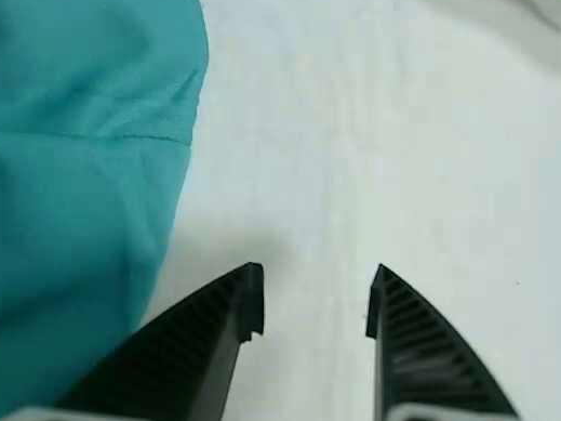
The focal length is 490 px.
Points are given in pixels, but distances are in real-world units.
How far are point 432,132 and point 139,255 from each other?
0.11 m

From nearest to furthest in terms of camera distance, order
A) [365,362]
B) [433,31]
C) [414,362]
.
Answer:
[414,362] → [365,362] → [433,31]

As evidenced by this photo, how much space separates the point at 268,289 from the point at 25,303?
67 millimetres

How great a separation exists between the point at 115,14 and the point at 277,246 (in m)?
0.08

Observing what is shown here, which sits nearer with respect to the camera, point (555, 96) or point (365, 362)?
point (365, 362)

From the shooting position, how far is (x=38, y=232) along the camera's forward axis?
134 millimetres

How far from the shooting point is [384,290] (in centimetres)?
11.9

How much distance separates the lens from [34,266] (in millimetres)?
131

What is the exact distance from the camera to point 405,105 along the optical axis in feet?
0.57

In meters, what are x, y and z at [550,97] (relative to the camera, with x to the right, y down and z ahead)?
(0.108, -0.045, 0.193)

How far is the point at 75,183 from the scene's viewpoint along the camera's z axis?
0.14 metres

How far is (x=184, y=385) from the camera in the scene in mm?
89

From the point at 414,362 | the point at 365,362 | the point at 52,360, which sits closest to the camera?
the point at 414,362

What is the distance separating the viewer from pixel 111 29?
0.471 ft

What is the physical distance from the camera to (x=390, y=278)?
12.4 cm

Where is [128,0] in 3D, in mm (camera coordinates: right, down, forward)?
(-45, -62, 145)

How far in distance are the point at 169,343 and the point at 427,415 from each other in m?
0.05

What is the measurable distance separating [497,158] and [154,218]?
0.13 meters

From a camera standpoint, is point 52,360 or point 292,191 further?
point 292,191

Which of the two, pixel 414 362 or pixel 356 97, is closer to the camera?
pixel 414 362

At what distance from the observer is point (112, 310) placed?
0.453 feet

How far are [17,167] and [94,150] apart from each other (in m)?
0.02

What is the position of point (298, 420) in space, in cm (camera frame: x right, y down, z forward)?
(0.6, 6.3, 14.7)
